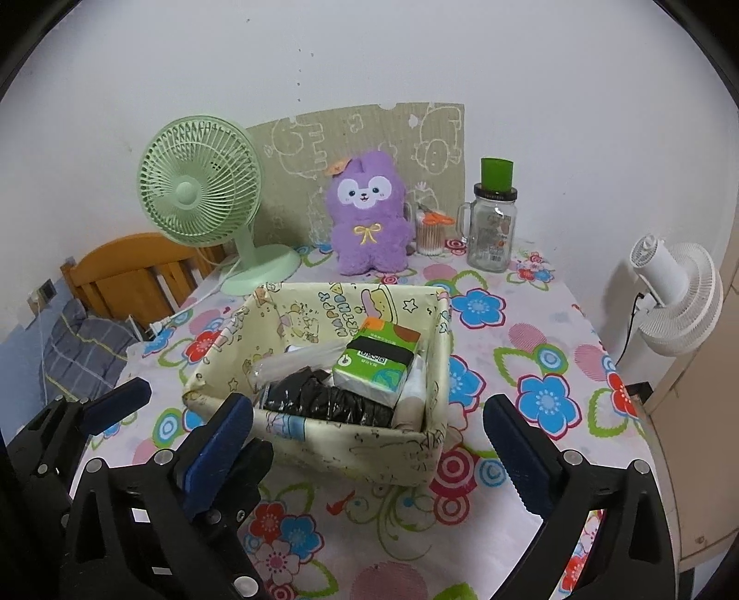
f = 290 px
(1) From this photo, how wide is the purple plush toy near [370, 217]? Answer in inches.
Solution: About 4.9 in
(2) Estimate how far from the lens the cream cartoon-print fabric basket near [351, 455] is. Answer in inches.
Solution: About 6.6 in
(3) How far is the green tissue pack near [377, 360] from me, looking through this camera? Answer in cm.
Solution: About 21.9 cm
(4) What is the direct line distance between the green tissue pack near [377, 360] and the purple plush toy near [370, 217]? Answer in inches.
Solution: About 11.4 in
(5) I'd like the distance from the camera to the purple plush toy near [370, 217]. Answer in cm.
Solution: About 43.5 cm
